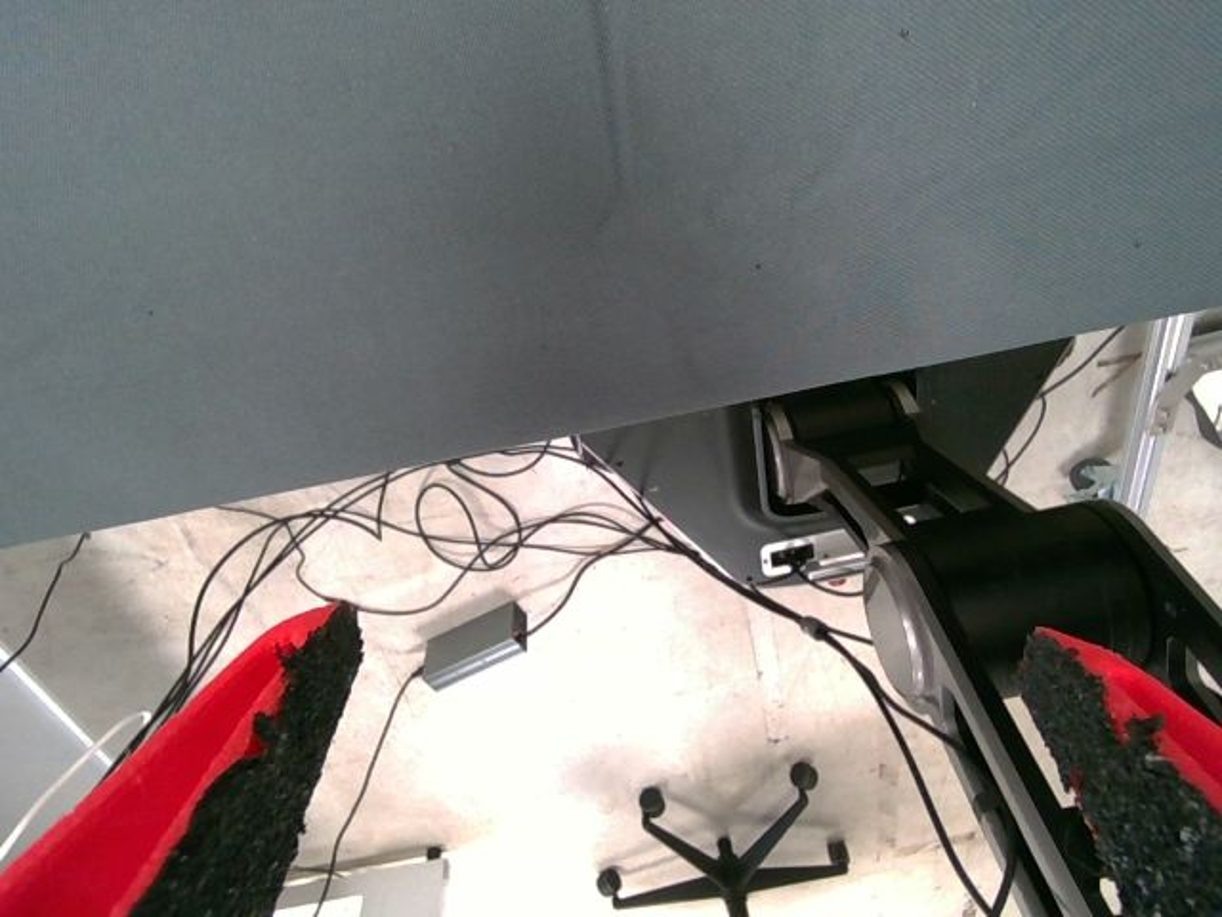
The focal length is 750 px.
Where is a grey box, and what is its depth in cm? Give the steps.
Position in the image: (489, 639)
Endpoints: (424, 669), (523, 624)
Size in pixels = sqrt((523 - 424)^2 + (669 - 624)^2) = 109 px
Real size: about 22.1 cm
Distance from the camera = focal length * real size / size in pixels = 750 * 22.1 / 109 = 152.1 cm
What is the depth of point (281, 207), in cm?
18.1
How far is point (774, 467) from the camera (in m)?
0.904
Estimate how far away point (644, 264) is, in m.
0.198
